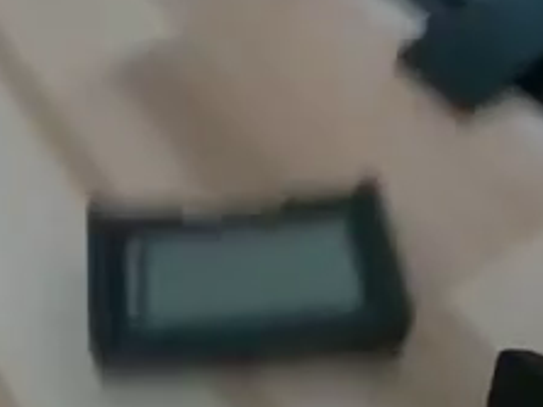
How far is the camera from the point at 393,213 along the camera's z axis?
18.1 centimetres

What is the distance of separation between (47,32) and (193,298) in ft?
0.32

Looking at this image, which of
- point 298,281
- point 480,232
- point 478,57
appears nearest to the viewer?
point 298,281

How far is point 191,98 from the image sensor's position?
0.20m

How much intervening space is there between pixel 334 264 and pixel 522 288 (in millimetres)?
41

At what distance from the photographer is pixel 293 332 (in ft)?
0.50

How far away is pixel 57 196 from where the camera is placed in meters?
0.18

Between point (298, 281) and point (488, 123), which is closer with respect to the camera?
point (298, 281)

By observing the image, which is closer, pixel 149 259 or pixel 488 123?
pixel 149 259

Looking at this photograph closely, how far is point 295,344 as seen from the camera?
15.3 cm

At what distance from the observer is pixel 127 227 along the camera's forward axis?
15.9cm

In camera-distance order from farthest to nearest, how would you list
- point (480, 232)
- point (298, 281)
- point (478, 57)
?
point (478, 57), point (480, 232), point (298, 281)

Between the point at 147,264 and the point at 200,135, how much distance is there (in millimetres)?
47

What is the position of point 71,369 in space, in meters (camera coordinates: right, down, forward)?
(-0.040, 0.033, 0.153)

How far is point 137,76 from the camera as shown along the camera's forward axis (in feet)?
0.66

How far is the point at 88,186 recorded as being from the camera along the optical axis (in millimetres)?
181

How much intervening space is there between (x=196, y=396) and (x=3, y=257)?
5.4 cm

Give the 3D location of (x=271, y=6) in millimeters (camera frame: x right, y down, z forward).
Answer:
(-1, -53, 219)

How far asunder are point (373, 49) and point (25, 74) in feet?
0.29

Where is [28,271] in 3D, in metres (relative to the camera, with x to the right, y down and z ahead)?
(-0.053, 0.015, 0.166)

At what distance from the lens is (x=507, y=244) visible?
0.18m

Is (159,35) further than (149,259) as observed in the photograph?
Yes

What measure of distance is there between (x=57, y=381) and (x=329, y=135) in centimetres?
8.7
